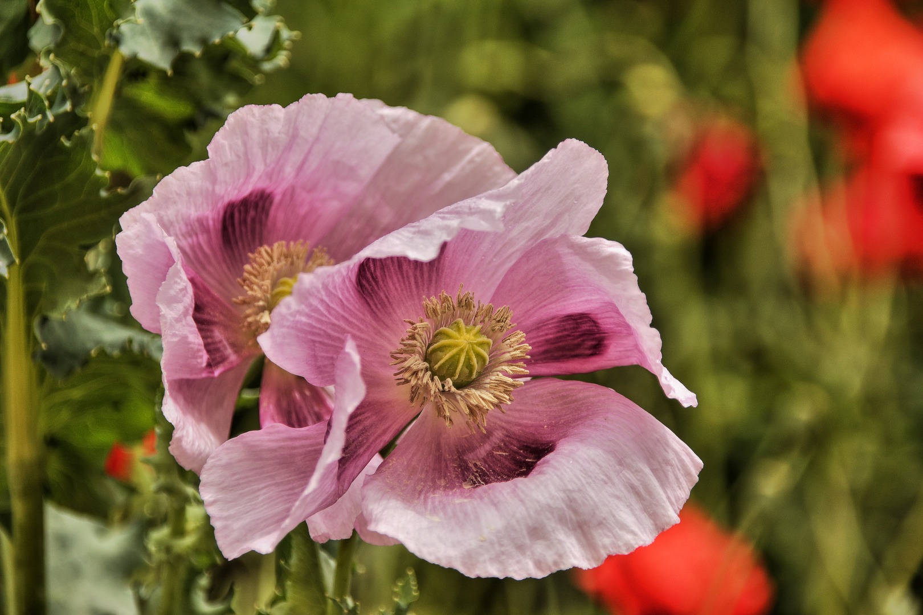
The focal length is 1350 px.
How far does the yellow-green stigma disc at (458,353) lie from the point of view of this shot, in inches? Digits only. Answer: 11.0
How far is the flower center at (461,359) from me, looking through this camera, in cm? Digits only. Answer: 27.9
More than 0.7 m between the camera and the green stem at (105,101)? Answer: no
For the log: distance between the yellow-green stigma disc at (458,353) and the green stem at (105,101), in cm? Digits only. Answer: 10.2
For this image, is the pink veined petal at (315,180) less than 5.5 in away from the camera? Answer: no
